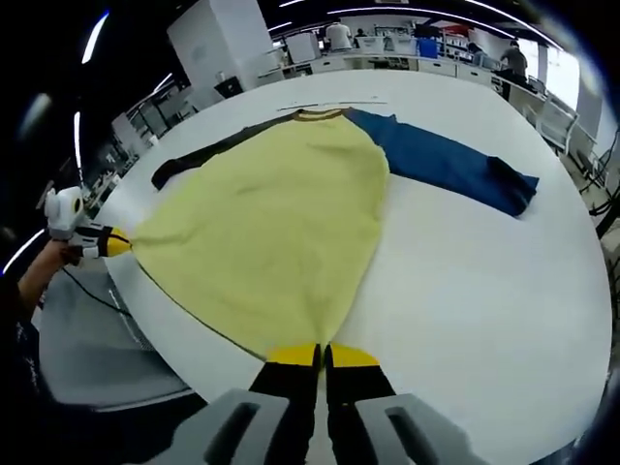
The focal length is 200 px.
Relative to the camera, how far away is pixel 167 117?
12.565 feet

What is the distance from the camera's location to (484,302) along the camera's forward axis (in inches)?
4.70

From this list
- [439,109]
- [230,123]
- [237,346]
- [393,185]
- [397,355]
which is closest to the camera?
[397,355]

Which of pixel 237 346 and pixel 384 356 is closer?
pixel 384 356

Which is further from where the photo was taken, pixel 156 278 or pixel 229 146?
pixel 229 146

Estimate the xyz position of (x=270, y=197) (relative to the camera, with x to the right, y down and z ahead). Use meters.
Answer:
(-0.057, -0.060, 0.227)

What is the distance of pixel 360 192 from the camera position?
0.201 m

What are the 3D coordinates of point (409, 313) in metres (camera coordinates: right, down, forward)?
(0.065, 0.047, 0.134)

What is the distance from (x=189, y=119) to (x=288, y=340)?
170.0cm

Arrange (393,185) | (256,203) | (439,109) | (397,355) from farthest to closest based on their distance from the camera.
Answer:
(439,109) → (256,203) → (393,185) → (397,355)

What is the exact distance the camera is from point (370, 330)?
0.441ft

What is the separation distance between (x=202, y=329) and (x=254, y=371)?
0.069m

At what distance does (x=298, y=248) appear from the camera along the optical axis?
0.178m

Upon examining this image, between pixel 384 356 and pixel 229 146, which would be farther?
pixel 229 146

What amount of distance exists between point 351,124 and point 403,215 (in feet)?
0.710

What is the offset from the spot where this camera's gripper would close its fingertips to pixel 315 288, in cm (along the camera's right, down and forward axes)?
(-1.5, -2.5, 2.6)

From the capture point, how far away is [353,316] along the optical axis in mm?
142

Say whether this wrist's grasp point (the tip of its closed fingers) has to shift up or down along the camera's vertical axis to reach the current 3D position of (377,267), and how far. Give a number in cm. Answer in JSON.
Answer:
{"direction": "up", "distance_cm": 4.0}

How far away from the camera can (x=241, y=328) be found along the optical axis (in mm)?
150

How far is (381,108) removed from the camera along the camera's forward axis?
338mm

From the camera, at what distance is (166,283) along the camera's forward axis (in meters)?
0.201

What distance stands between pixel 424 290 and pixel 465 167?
0.185 m

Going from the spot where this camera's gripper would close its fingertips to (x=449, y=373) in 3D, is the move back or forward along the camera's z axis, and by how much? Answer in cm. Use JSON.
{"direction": "back", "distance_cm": 2.6}

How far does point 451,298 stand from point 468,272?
29mm

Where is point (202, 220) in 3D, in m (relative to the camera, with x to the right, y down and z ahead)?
(-0.156, -0.038, 0.239)

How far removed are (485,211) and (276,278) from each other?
8.70 inches

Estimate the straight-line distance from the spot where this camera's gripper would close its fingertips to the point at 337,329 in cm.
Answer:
0.6
